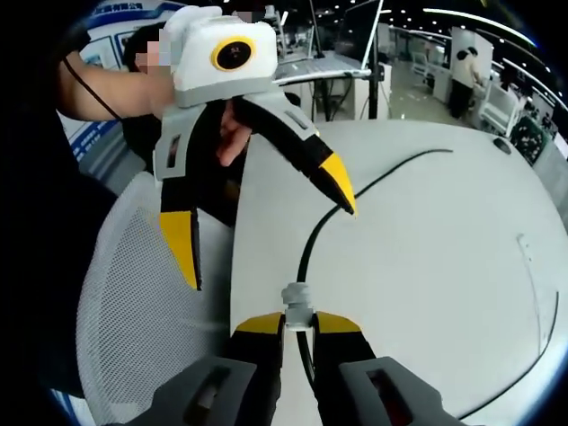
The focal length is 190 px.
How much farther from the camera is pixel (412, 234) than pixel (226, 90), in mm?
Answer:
Close to 126 mm.
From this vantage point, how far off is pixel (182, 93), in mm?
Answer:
95 mm or so.
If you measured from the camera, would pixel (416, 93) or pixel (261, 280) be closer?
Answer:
Pixel (261, 280) is nearer the lens.
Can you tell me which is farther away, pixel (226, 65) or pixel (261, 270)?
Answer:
I think pixel (261, 270).
